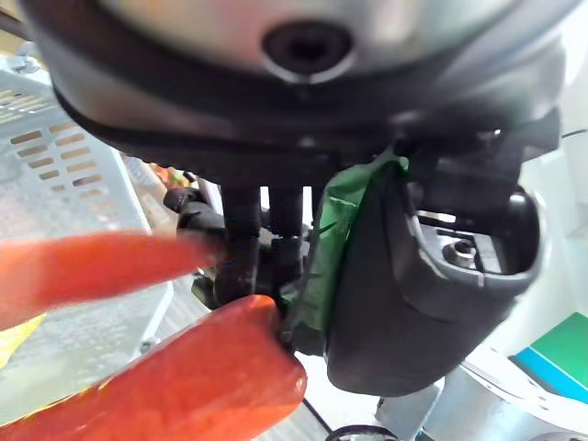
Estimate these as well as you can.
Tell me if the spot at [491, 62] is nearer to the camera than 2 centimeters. No.
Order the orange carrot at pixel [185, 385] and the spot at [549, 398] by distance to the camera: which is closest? The orange carrot at pixel [185, 385] is closer.
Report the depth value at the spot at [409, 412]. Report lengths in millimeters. The depth is 172 millimeters.
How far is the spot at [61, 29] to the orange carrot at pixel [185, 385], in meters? Best guess: 0.100 meters.
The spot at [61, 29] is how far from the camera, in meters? Approximately 0.038 meters.
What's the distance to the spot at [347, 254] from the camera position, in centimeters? The depth is 8.1 centimeters.
